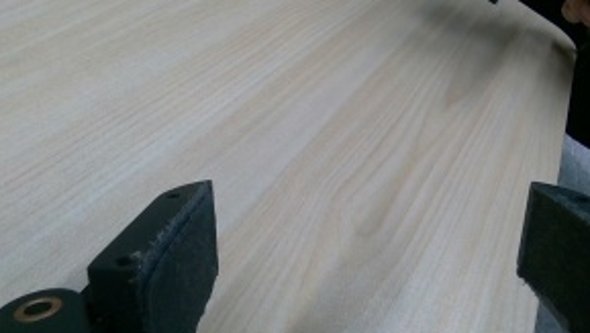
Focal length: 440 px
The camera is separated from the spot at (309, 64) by 20.6cm.
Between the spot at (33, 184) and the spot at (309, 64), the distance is 12.2cm.
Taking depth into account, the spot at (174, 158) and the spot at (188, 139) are 1.0cm apart.
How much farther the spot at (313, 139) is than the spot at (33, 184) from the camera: 4.6cm.
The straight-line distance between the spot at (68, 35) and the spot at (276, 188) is 9.6cm.
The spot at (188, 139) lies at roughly 15.6cm from the camera.
